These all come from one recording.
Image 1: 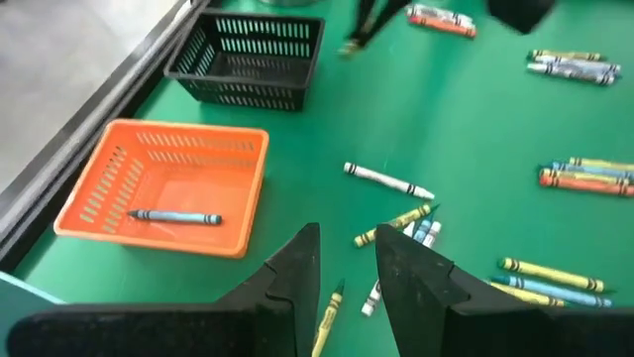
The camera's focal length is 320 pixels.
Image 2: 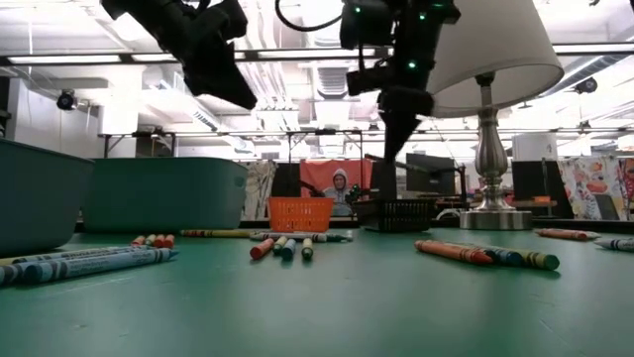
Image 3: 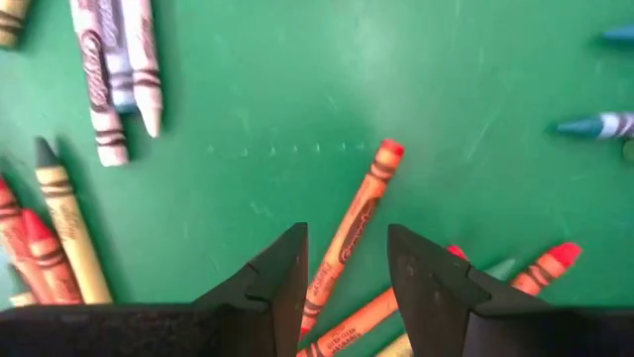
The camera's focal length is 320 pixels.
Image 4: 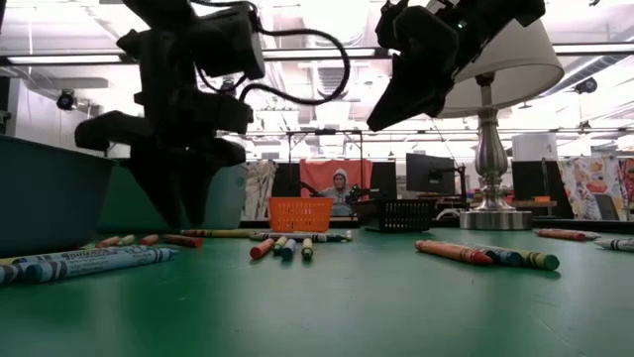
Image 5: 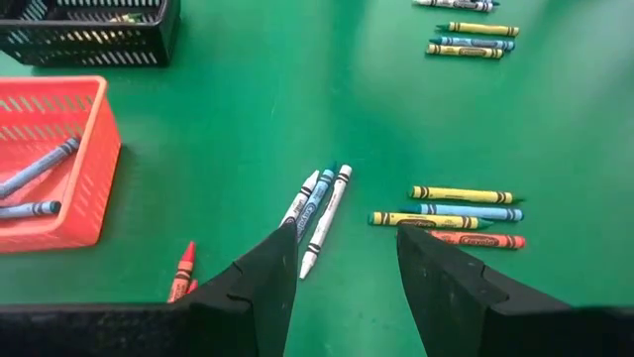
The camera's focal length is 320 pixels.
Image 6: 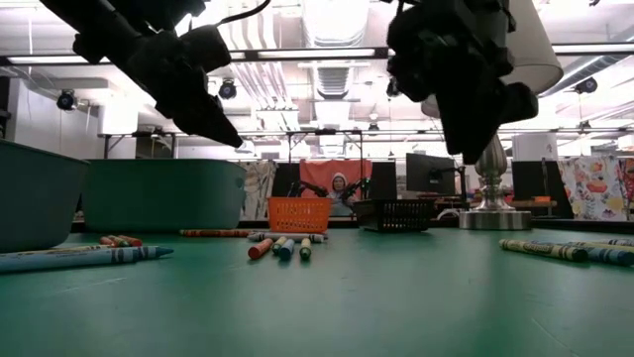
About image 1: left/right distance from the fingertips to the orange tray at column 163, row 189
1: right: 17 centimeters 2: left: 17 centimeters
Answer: 2
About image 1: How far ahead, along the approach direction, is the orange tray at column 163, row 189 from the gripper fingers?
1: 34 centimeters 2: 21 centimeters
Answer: 2
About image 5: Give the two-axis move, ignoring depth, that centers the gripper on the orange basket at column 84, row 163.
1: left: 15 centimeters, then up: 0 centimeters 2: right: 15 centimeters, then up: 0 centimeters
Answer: 1
